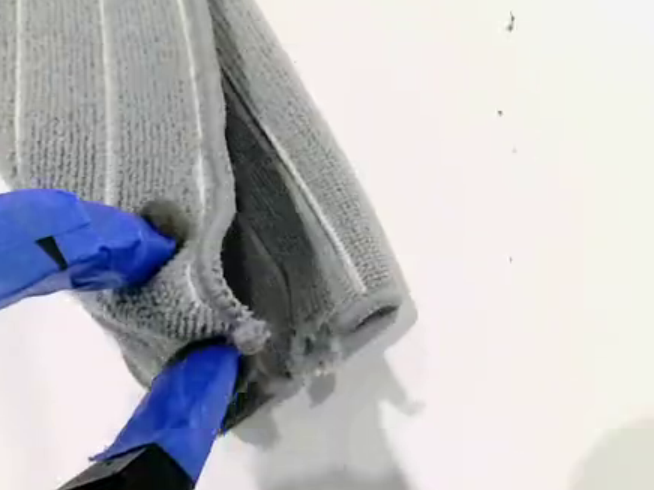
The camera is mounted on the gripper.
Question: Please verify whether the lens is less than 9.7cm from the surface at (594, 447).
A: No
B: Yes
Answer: A: No

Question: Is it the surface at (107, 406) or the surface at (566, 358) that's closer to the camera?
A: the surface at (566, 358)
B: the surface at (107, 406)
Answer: A: the surface at (566, 358)

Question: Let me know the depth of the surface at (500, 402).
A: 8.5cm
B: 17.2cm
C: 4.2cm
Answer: B: 17.2cm

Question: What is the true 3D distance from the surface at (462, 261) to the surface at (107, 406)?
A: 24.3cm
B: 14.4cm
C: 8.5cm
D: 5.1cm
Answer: B: 14.4cm

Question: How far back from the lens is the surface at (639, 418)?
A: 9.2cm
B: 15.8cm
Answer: B: 15.8cm

